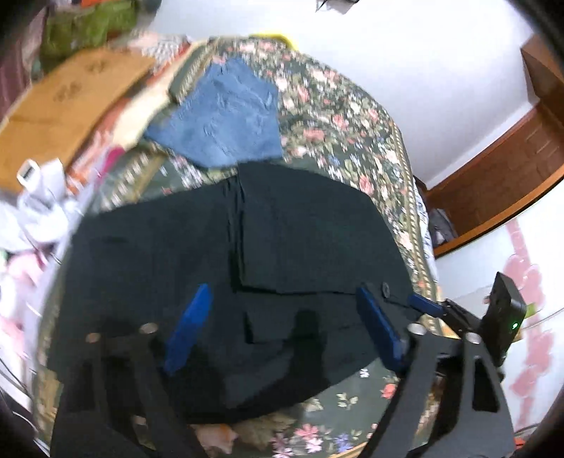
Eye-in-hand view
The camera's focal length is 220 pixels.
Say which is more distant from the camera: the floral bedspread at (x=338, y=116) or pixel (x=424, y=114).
pixel (x=424, y=114)

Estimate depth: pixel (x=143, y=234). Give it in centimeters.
about 16.8 centimeters

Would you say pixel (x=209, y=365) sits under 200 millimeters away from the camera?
yes

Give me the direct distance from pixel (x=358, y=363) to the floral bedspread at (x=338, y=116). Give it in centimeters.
about 58.7 centimeters

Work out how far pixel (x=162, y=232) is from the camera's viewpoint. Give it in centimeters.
about 17.3 centimeters

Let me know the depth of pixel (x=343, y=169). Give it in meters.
about 0.355 meters

